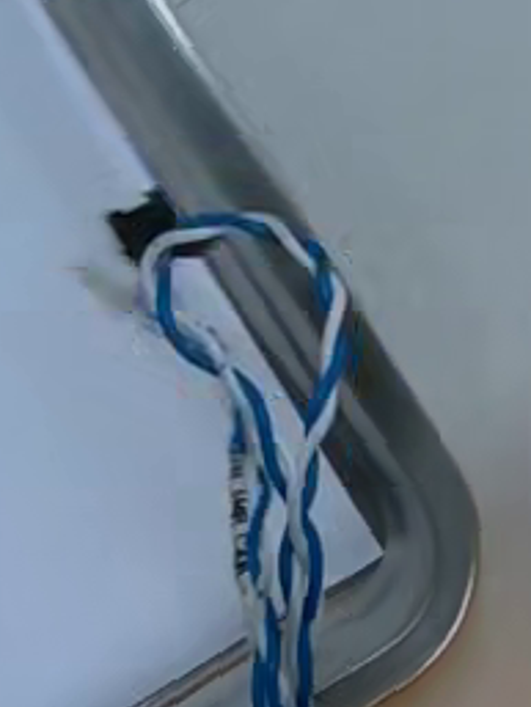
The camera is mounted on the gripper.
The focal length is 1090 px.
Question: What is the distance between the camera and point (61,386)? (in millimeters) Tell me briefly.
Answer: The distance from the camera to point (61,386) is 279 millimeters.

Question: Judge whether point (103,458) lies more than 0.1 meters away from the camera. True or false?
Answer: true

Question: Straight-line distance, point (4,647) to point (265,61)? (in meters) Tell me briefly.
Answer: The distance separating point (4,647) and point (265,61) is roughly 0.164 meters.

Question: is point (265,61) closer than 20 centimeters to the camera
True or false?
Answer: false

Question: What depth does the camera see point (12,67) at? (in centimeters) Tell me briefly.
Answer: The camera is separated from point (12,67) by 27.9 centimeters.

